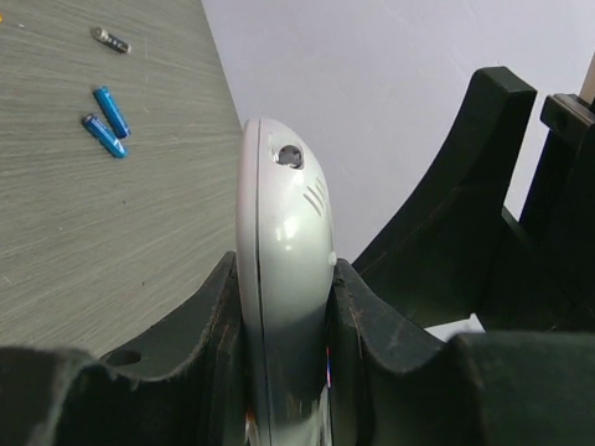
How far is point (x=312, y=389) away from point (x=44, y=66)?
[A] 18.7 cm
[B] 93.3 cm
[C] 31.9 cm
[D] 54.6 cm
Answer: [C] 31.9 cm
Depth check: which is nearer the camera, point (x=314, y=81) or point (x=312, y=389)?
[A] point (x=314, y=81)
[B] point (x=312, y=389)
Answer: [B] point (x=312, y=389)
Which of the two, point (x=107, y=3) or point (x=207, y=141), is further from the camera?
[A] point (x=107, y=3)
[B] point (x=207, y=141)
Answer: [B] point (x=207, y=141)
What's the spatial distance between point (x=226, y=30) and point (x=207, y=141)?
[A] 176.4 cm
[B] 92.1 cm
[C] 48.1 cm
[D] 25.1 cm
Answer: [D] 25.1 cm
